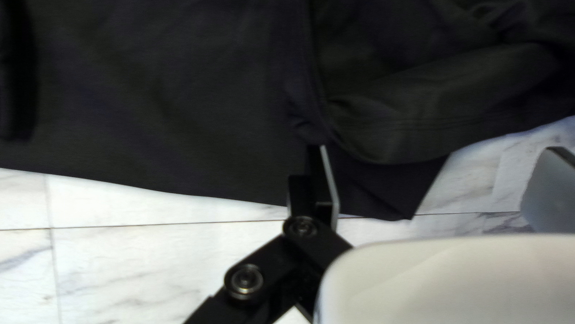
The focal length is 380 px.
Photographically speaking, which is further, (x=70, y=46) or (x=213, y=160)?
(x=213, y=160)

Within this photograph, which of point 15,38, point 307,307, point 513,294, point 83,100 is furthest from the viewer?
point 83,100

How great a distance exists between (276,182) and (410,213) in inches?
3.94

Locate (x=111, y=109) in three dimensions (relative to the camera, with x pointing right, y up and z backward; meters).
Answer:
(-0.099, 0.029, -0.205)

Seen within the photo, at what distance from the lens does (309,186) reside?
12.9 centimetres

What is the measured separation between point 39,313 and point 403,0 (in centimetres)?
29.4

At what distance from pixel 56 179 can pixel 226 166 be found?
0.099 metres

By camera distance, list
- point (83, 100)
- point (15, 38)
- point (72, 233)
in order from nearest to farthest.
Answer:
point (15, 38), point (83, 100), point (72, 233)

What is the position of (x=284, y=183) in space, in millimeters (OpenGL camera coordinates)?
(-2, -14, -244)

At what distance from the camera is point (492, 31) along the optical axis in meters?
0.220

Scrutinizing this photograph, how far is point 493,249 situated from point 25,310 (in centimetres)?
27.0

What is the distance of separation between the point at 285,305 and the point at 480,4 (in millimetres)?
214

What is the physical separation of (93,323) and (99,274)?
37 millimetres

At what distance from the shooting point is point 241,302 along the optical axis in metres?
0.092

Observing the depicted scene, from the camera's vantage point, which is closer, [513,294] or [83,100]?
[513,294]

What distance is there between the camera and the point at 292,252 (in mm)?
104

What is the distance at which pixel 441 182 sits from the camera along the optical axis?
0.278 m

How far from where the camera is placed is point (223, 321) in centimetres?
8.9

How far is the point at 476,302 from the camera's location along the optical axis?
0.225ft

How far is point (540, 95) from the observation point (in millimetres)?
246

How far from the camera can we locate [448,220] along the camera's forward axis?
29.0 cm

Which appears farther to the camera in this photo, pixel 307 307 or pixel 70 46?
pixel 70 46

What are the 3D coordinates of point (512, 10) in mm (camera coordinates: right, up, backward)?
(127, 85, -216)
